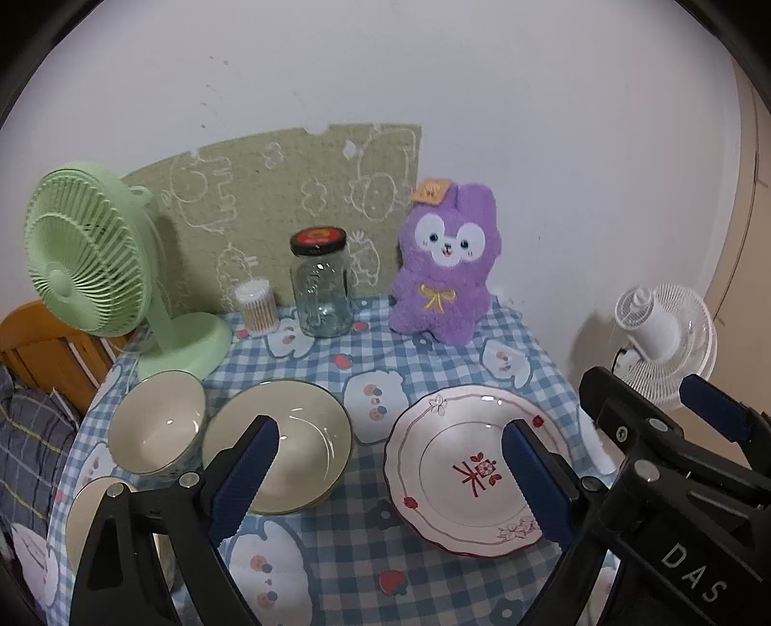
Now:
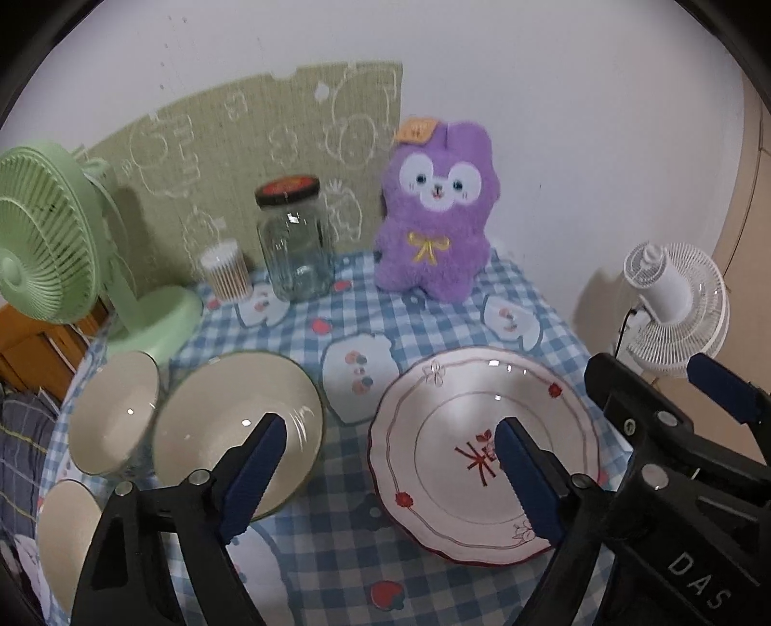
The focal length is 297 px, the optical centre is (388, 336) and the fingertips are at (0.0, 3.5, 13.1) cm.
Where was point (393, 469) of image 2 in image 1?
[403, 479]
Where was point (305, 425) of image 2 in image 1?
[334, 443]
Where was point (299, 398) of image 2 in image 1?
[330, 420]
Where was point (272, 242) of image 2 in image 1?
[303, 286]
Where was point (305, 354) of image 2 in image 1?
[329, 384]
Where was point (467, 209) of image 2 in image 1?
[471, 265]
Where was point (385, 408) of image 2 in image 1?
[397, 432]
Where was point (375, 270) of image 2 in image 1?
[389, 313]
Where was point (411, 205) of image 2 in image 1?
[423, 260]
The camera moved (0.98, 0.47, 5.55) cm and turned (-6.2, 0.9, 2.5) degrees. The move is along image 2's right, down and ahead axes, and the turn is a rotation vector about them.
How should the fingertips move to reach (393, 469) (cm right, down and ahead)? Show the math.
Match in image 1: (403, 479)
Lens distortion: too large to triangulate
Estimated depth ≈ 18.4 cm
Right of the camera ≈ 0.3 cm
Down from the camera ≈ 8.9 cm
From the fingertips = (right, down, depth) - fingertips = (0.3, 8.9, 18.4) - (0.0, 3.5, 13.1) = (0.3, 5.4, 5.3) cm
Would closing now pinch that exact spot? no
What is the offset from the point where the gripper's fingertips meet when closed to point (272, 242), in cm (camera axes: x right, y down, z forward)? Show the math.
Match in image 1: (303, 286)
Lens distortion: too large to triangulate
Estimated depth ≈ 28.4 cm
Right of the camera ≈ -12.3 cm
Down from the camera ≈ -9.9 cm
From the fingertips = (right, down, depth) - fingertips = (-12.3, -9.9, 28.4) - (0.0, 3.5, 13.1) = (-12.3, -13.4, 15.3) cm
Would closing now pinch that exact spot? no
